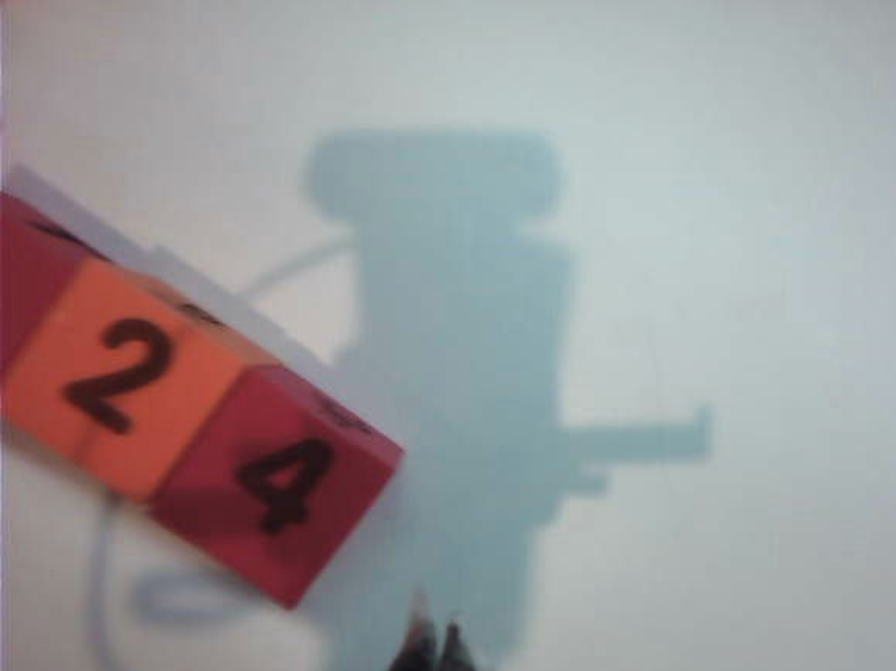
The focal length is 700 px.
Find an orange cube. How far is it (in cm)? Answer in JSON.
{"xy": [126, 370], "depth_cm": 19.5}
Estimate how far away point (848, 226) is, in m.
0.266
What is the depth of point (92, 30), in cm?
23.9
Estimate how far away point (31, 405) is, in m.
0.193
